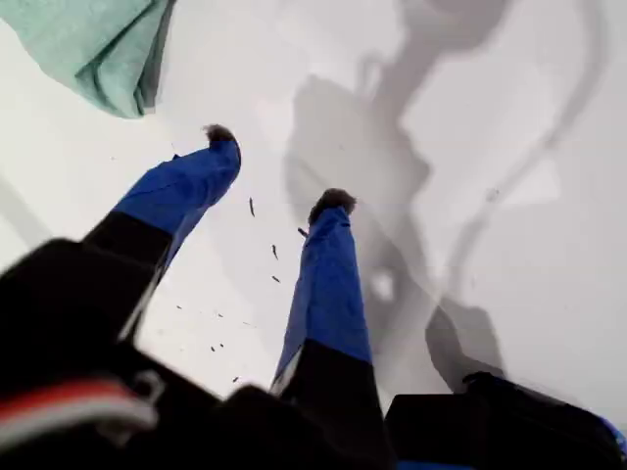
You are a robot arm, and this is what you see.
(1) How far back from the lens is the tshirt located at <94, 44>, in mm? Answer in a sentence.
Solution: The distance between the lens and the tshirt located at <94, 44> is 279 millimetres.
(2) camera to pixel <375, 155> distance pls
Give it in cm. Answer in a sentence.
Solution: Pixel <375, 155> lies at roughly 23.5 centimetres from the camera.
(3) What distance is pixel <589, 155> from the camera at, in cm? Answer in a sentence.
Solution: From the viewpoint of this photo, pixel <589, 155> is 20.3 centimetres away.
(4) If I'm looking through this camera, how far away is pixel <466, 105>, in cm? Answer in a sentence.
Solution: The depth of pixel <466, 105> is 21.5 centimetres.
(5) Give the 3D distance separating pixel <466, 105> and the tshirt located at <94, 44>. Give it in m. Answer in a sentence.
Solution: The Euclidean distance from pixel <466, 105> to the tshirt located at <94, 44> measures 0.210 metres.
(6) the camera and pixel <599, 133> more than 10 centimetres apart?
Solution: yep
